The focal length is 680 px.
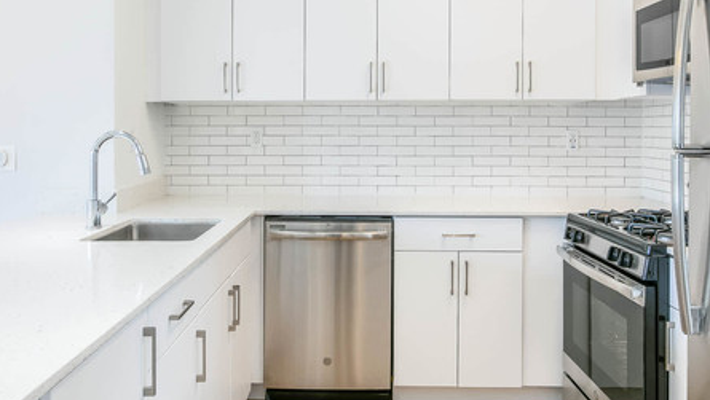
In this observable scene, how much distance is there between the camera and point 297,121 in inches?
141

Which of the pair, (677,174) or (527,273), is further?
(527,273)

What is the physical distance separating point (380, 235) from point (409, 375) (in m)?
0.65

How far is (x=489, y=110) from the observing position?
11.4 feet

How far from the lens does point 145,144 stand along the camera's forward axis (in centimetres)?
332

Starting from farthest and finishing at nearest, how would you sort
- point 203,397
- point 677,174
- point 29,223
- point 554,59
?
1. point 554,59
2. point 29,223
3. point 203,397
4. point 677,174

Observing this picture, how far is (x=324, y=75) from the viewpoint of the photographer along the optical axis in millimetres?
3218

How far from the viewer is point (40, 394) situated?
3.28 feet

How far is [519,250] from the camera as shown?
2978 mm

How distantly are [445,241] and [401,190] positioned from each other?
0.62 metres

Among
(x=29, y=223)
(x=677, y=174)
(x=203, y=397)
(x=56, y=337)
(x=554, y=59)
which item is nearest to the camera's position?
(x=56, y=337)

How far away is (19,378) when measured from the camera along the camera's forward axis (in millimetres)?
1016

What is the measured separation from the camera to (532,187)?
351cm

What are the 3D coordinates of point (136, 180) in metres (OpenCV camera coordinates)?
(-0.99, -0.09, 3.19)

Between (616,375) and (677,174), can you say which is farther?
(616,375)

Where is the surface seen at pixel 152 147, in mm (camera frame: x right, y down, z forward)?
(-987, -261, 3412)

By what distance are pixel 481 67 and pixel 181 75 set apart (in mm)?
1422

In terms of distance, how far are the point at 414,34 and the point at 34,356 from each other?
2.43m

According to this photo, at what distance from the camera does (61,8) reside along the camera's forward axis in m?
2.87

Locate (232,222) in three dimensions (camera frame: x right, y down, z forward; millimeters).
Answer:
(-467, 84, 2655)

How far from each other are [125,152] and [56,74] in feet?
1.35

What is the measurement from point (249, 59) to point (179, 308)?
66.8 inches

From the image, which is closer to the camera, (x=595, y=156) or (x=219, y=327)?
(x=219, y=327)
